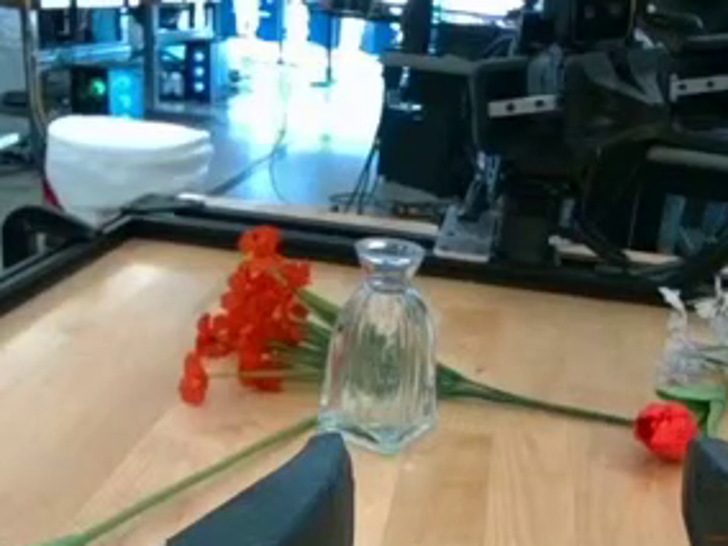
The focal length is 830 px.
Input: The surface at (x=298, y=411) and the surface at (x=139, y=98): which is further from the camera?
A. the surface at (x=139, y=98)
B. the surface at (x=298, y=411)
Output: A.
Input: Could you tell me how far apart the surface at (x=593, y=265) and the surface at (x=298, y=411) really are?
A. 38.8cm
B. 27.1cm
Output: A.
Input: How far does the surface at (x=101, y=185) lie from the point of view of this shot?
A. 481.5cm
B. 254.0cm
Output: B.
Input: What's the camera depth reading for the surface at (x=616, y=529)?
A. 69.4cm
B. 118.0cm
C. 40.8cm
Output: C.
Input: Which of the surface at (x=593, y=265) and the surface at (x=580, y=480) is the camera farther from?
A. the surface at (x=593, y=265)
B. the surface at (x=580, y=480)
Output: A.
